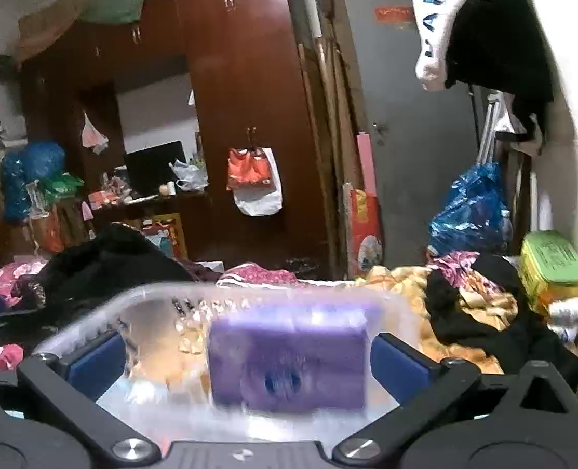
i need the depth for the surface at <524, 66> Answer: It's roughly 0.95 m from the lens.
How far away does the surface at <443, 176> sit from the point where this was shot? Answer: Close to 2.44 m.
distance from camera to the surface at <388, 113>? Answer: Roughly 2.43 m.
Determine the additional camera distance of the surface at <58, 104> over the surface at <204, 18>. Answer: Depth difference is 0.51 m.
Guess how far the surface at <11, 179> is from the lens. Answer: The depth is 2.66 m.
